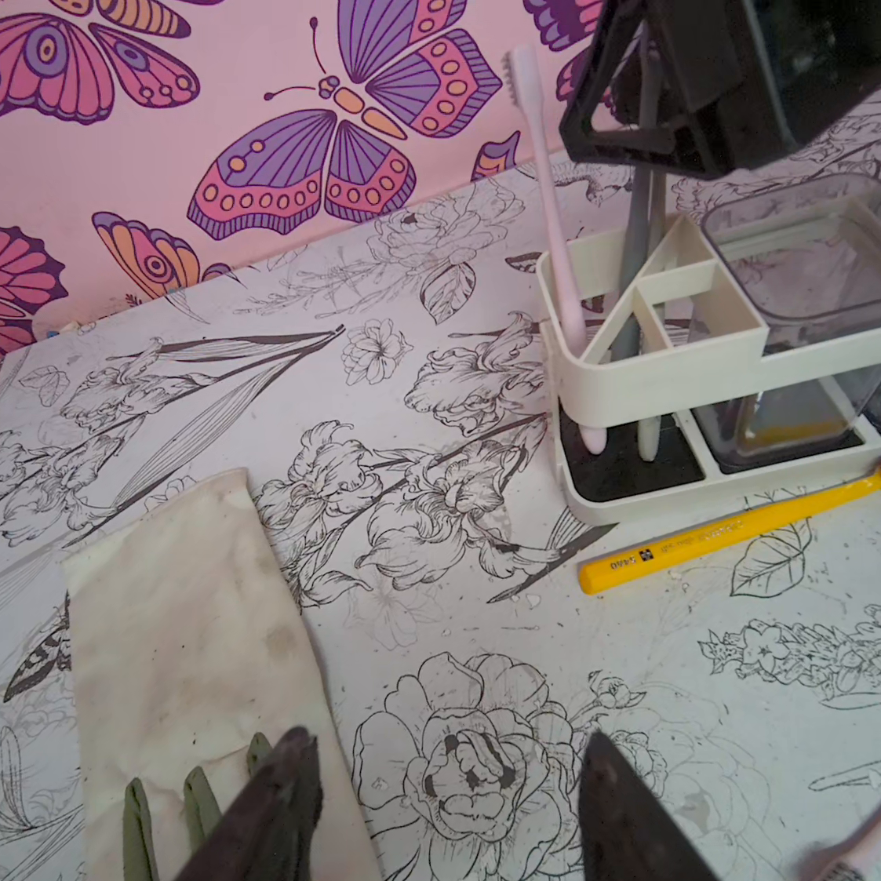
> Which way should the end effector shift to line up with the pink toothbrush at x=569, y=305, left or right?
right
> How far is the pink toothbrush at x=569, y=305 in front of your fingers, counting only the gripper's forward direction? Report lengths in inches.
6.6
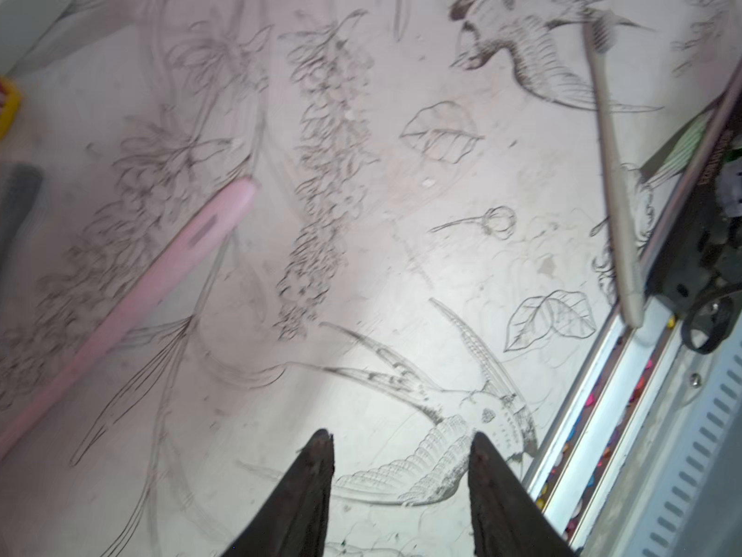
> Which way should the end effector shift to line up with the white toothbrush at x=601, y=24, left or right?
right
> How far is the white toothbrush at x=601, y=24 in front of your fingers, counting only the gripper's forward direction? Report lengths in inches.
7.4
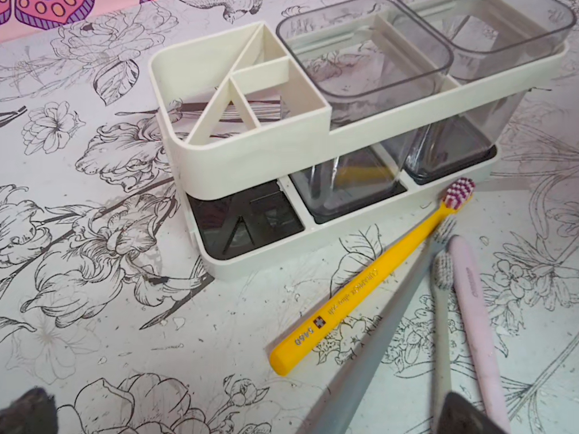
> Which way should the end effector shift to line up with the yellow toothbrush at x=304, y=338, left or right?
right
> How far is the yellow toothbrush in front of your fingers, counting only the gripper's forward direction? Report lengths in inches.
3.9
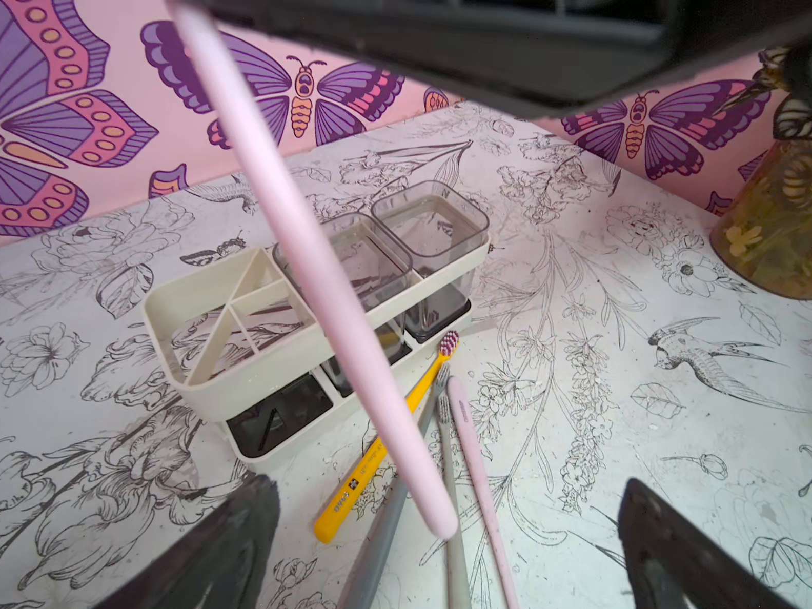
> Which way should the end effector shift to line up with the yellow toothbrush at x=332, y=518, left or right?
left
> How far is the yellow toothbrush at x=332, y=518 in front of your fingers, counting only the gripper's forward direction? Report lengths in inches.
3.1
